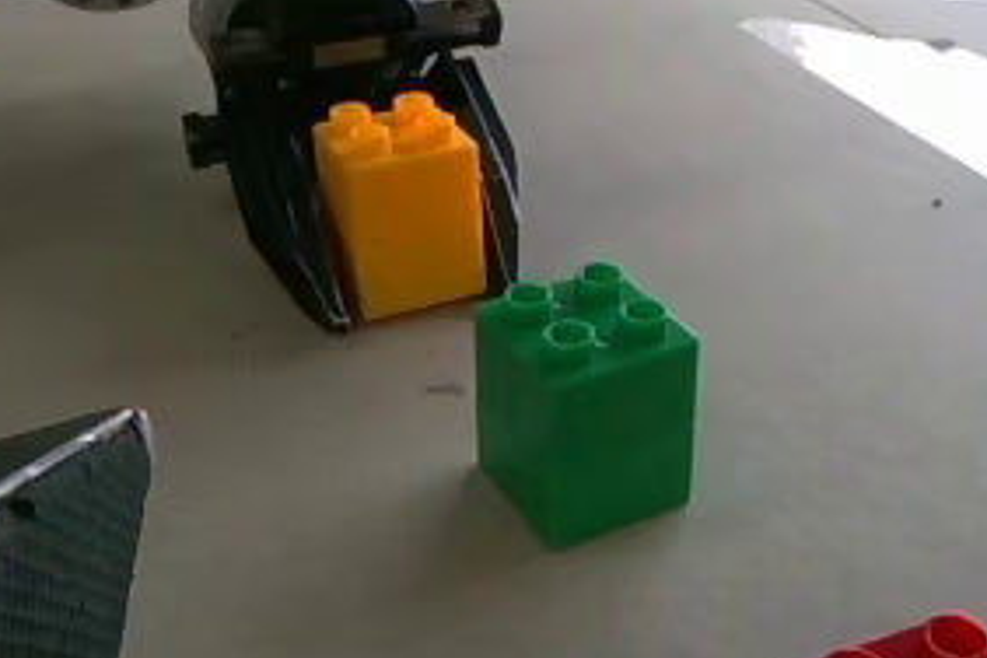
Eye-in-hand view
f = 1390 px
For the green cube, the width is 42mm.
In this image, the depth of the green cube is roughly 250mm.
